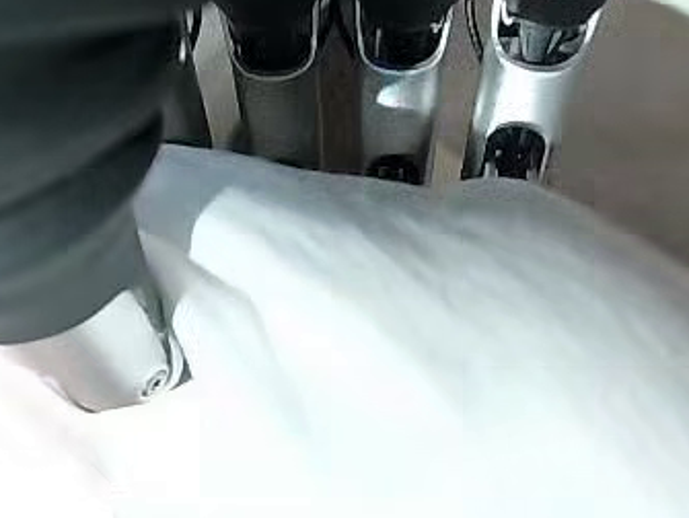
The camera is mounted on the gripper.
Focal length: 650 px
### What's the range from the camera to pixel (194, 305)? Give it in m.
Roughly 0.081m from the viewpoint.

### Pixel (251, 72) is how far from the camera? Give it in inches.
4.3in.

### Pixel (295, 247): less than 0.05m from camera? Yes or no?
No

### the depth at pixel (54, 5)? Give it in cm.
Close to 4.8cm.

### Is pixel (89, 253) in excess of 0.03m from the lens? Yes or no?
Yes

